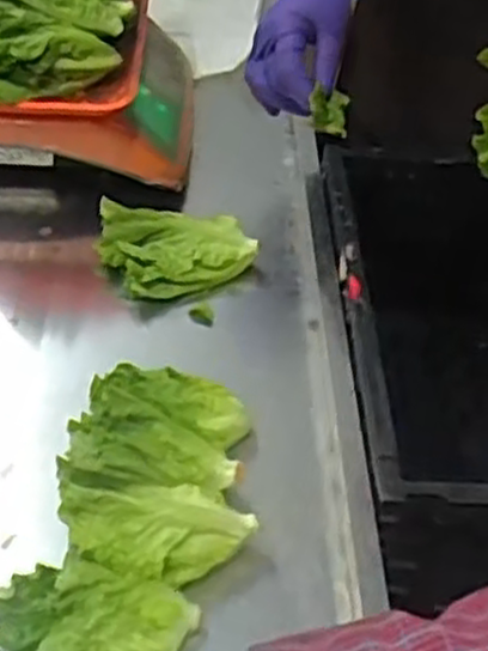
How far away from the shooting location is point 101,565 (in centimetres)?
56.5

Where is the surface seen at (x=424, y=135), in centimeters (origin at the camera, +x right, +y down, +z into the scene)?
(20.5, -21.7, 105.9)

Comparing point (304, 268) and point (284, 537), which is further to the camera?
point (304, 268)

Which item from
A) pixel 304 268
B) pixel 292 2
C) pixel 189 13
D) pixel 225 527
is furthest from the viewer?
pixel 189 13

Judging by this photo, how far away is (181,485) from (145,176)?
34.1 cm

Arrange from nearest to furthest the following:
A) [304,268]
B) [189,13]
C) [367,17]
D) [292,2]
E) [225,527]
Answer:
[225,527], [292,2], [304,268], [367,17], [189,13]

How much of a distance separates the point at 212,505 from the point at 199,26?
0.645 meters

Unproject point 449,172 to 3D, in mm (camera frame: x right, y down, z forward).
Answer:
(198, -149, 908)

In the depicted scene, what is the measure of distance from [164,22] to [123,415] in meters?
0.609

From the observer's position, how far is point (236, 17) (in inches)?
41.92

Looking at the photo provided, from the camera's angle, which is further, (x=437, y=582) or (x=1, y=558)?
(x=437, y=582)

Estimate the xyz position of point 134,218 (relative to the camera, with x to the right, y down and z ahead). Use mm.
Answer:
(-93, -91, 779)

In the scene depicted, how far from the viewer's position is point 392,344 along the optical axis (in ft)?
3.416

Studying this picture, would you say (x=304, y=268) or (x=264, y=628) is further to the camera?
(x=304, y=268)

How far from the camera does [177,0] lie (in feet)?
3.562

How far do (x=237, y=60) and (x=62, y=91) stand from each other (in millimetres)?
281

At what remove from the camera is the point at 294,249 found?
825mm

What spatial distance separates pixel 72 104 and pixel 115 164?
0.093 meters

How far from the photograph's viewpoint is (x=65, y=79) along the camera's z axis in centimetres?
77.6

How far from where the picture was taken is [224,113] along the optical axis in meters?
0.972

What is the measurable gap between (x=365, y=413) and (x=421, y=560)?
4.93 inches

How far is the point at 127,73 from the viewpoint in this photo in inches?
31.77

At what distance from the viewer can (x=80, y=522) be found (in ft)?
1.907
